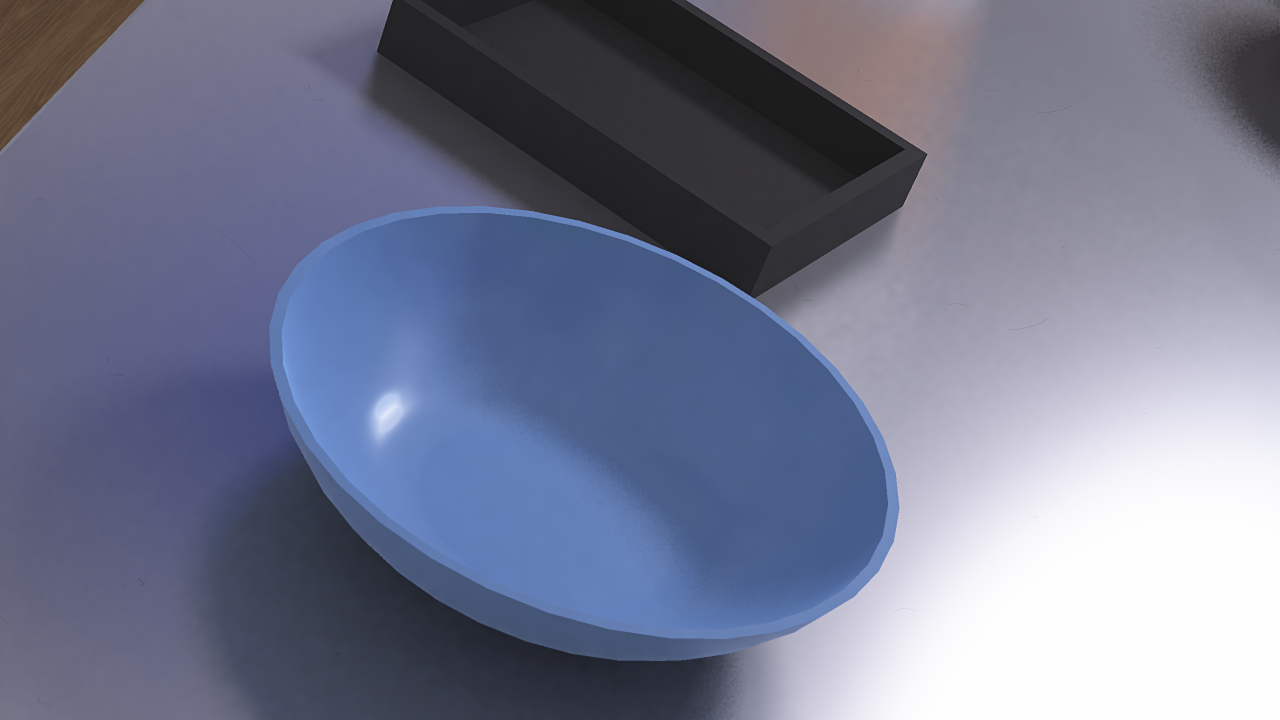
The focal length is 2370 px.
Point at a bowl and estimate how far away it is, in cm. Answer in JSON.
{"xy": [579, 434], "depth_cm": 63.0}
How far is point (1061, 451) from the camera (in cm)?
71.1
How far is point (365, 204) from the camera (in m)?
0.691
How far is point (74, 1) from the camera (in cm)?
206.8
